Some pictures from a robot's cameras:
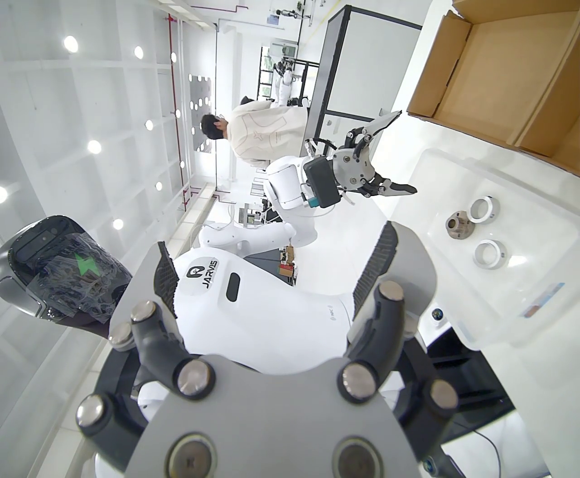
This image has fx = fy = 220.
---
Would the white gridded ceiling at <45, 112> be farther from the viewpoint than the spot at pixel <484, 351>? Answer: Yes.
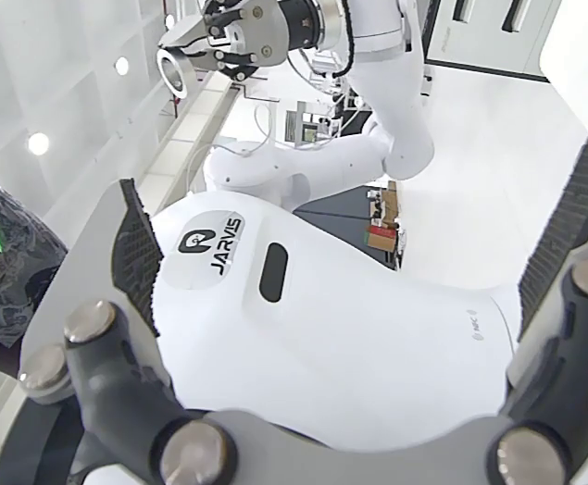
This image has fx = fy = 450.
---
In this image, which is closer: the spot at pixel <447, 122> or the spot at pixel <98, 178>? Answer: The spot at pixel <447, 122>.
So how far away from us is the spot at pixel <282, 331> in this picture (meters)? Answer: 0.41 m.
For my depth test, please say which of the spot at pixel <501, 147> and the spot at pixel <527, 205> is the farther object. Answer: The spot at pixel <501, 147>.
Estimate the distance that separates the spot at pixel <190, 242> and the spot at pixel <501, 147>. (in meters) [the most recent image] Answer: 2.96 m.
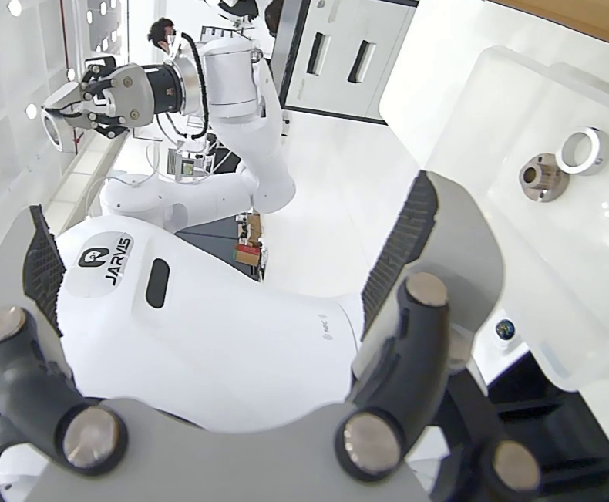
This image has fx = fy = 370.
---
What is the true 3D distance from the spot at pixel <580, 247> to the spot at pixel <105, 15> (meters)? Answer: 7.00 m.
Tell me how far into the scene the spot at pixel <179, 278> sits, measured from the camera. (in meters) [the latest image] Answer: 0.44 m.
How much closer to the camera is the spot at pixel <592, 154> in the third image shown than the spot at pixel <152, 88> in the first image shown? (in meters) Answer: 4.22 m.
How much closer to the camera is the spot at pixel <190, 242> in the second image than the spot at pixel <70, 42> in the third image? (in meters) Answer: 4.50 m.
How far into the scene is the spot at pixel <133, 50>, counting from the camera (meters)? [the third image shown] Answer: 5.51 m.
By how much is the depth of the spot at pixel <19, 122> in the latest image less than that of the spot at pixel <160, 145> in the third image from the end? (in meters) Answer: 0.96 m.
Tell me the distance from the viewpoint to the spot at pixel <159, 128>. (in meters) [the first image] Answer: 5.06 m.
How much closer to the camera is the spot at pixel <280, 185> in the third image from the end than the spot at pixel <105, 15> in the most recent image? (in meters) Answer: 4.65 m.
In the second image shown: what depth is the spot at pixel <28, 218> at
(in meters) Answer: 0.49 m.
